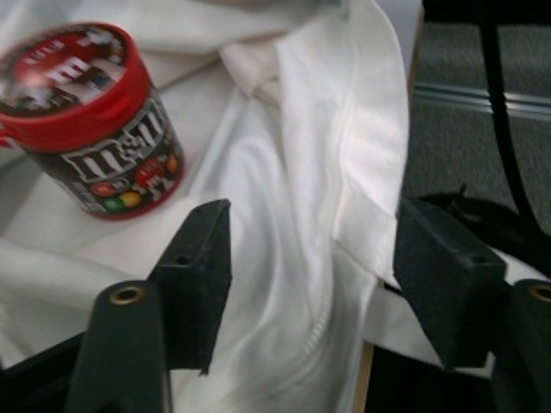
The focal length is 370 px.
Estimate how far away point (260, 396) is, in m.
0.146
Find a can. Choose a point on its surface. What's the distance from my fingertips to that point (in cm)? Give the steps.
Where the fingertips would meet: pixel (309, 227), depth: about 11.2 cm
Can: pixel (71, 98), depth: about 14.0 cm
Forward = object depth - fingertip depth = 14.0 - 11.2 = 2.8 cm
Right of the fingertips: about -8.7 cm
Down from the fingertips: about -4.7 cm
Total distance = sqrt(forward^2 + right^2 + down^2) = sqrt(2.8^2 + (-8.7)^2 + (-4.7)^2) = 10.3 cm
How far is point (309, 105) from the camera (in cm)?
18.8
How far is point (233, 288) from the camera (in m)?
0.167
